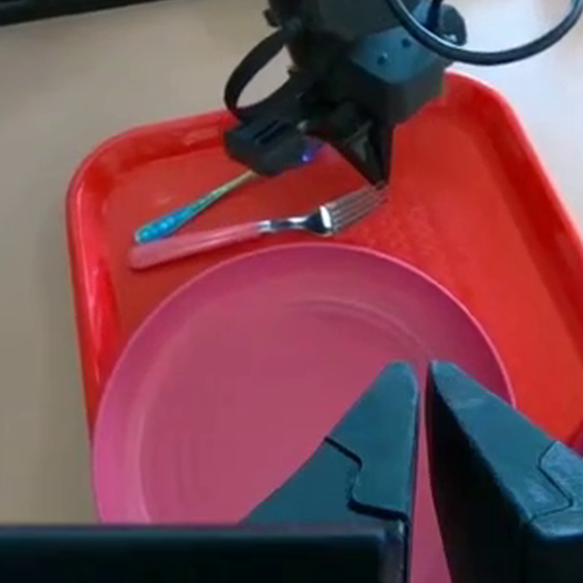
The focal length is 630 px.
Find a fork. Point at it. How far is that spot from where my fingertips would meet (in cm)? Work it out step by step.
Where the fingertips would meet: at (430, 400), depth: about 10.9 cm
Fork: at (339, 214), depth: about 48.3 cm
Ahead = object depth - fingertip depth = 48.3 - 10.9 = 37.4 cm
Right of the fingertips: about -3.3 cm
Down from the fingertips: about -7.9 cm
Straight-line distance = sqrt(ahead^2 + right^2 + down^2) = sqrt(37.4^2 + (-3.3)^2 + (-7.9)^2) = 38.4 cm
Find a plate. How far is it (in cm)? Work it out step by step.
Location: (266, 343)
Edges: (93, 452), (450, 296)
Apparent size = sqrt((450 - 93)^2 + (452 - 296)^2) = 390 px
Physical size: about 23.9 cm
Distance from the camera = focal length * physical size / apparent size = 630 * 23.9 / 390 = 38.6 cm
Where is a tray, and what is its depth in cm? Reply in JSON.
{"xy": [473, 217], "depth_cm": 49.1}
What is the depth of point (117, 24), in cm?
58.2
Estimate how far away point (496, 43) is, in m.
0.585
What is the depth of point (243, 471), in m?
0.387
